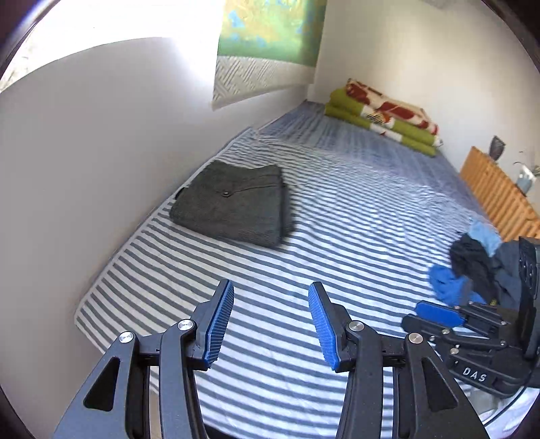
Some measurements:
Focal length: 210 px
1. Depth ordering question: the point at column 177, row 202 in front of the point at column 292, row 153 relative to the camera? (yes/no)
yes
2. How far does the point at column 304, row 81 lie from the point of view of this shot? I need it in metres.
It's about 1.249 meters away.
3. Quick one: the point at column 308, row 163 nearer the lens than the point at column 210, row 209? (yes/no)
no
